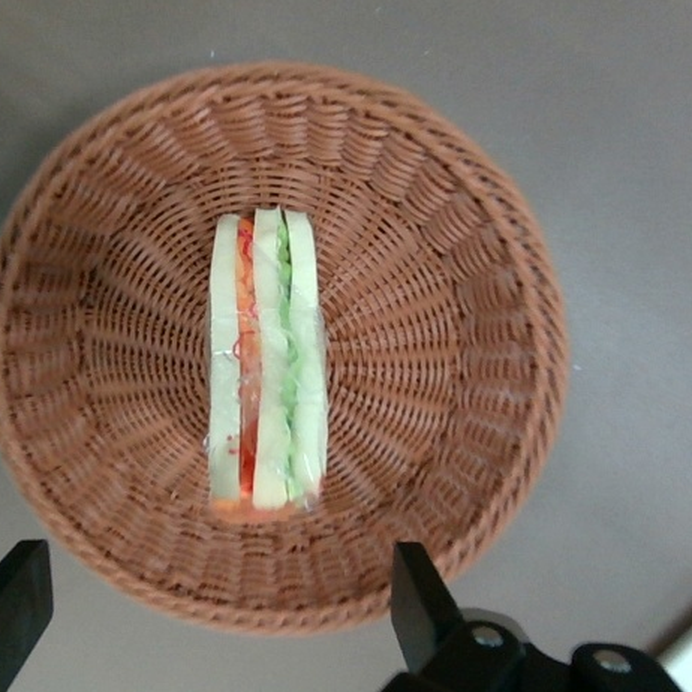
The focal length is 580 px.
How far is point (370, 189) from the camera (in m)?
0.308
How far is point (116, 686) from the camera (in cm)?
40.6
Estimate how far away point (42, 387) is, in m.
0.324
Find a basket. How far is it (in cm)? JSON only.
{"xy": [442, 300], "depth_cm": 31.5}
